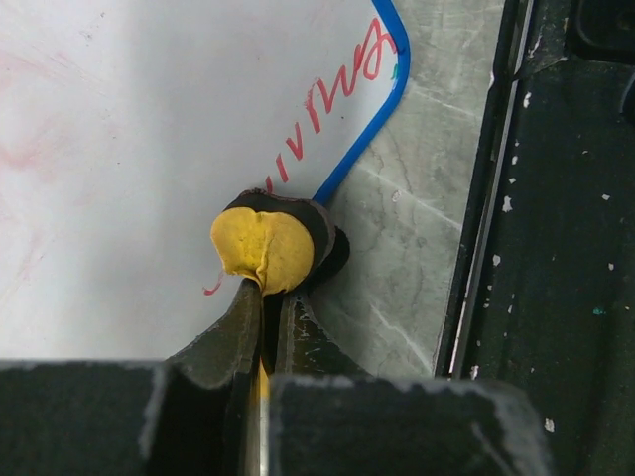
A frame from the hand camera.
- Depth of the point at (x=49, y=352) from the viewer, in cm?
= 18.0
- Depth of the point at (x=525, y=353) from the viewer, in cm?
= 15.3
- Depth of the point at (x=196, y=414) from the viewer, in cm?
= 4.6
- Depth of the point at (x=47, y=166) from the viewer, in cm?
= 18.4
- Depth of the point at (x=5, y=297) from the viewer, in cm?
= 18.4
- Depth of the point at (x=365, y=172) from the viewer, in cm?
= 16.5
